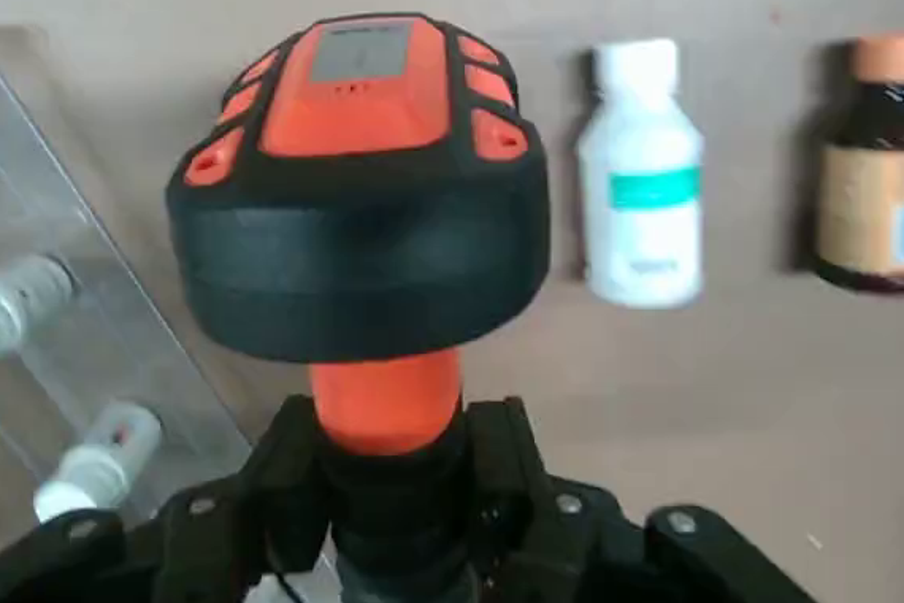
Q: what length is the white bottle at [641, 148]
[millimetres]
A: 100 millimetres
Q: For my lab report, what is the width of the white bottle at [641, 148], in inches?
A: 1.7 inches
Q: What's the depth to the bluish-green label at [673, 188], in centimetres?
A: 22.2 centimetres
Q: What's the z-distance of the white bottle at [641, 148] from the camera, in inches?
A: 8.9 inches
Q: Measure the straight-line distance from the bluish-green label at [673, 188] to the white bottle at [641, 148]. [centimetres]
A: 1.8 centimetres
